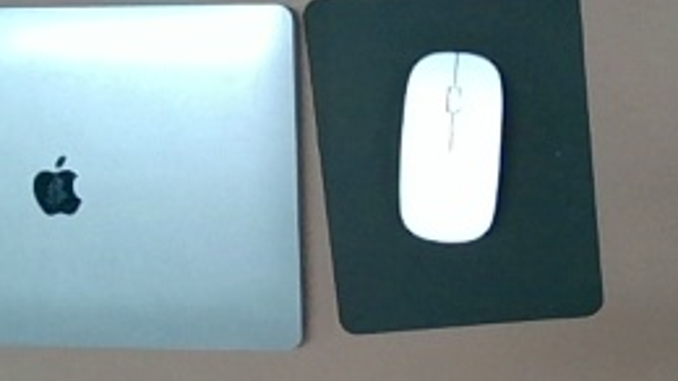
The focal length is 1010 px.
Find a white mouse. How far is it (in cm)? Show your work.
Position in the image: (455, 92)
Edges: (445, 242), (456, 54)
Size in the image = √((456 − 445)² + (242 − 54)²) = 188 px
Real size ≈ 11.1 cm
Distance from the camera = focal length × real size ÷ size in the image = 1010 × 11.1 ÷ 188 = 59.6 cm
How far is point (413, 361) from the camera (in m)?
0.64
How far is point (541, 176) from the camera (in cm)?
61.2
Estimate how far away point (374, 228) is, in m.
0.62
